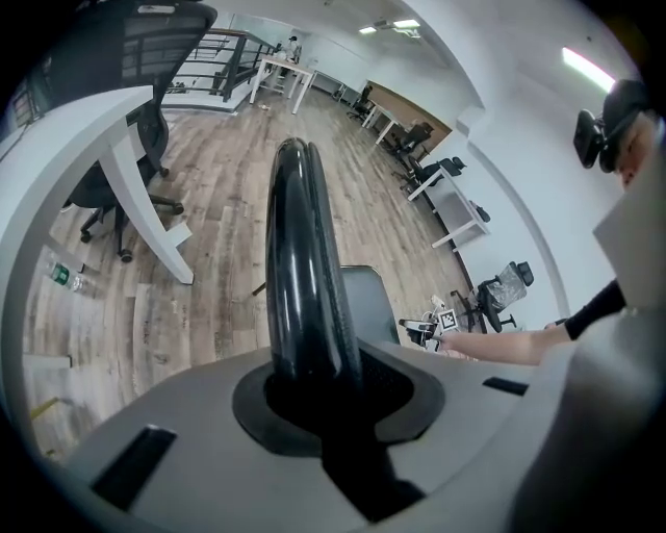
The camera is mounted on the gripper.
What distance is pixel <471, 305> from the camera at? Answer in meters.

1.72

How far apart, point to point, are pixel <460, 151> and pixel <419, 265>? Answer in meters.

2.75

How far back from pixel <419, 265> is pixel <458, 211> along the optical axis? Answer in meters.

0.83

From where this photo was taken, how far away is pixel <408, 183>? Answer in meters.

2.53

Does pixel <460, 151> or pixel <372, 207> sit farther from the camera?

pixel <460, 151>

